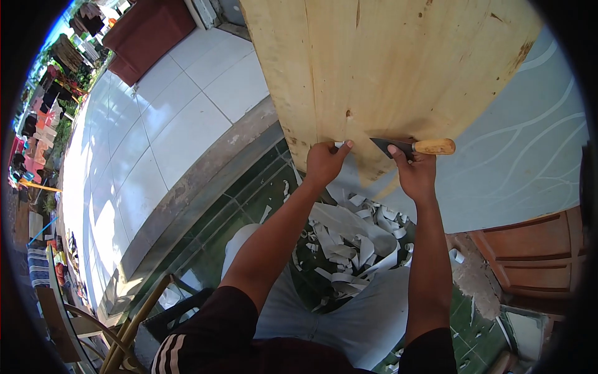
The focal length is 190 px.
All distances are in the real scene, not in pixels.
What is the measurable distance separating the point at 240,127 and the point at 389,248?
0.806 meters

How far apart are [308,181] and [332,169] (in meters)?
0.059

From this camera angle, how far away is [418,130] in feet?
0.945

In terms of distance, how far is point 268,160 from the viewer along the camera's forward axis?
0.880 m

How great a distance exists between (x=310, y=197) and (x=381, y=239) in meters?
0.518

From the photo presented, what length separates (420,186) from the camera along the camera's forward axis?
0.996 feet

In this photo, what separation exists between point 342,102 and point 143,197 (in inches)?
36.93

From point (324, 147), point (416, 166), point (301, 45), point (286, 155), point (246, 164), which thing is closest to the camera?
point (301, 45)

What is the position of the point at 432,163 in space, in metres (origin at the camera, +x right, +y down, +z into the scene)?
(0.242, -0.047, 0.288)

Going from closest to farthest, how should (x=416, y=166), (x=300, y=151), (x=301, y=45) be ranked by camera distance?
(x=301, y=45) → (x=416, y=166) → (x=300, y=151)

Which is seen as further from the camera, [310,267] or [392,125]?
[310,267]

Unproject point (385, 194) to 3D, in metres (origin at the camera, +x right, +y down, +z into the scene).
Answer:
(0.309, 0.019, 0.655)

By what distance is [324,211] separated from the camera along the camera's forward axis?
0.823 metres

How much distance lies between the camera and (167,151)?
2.406ft

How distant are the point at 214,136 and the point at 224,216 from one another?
1.286 feet

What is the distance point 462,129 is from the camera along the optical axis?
211 mm

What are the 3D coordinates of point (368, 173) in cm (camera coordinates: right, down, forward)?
(20.9, -4.7, 55.9)

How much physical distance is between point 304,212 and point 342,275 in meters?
0.483

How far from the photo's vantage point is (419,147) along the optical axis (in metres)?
0.268

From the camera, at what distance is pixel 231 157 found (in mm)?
694

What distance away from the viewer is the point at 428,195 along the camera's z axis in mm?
303

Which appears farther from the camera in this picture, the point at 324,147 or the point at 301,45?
the point at 324,147

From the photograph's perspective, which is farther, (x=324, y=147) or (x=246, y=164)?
(x=246, y=164)
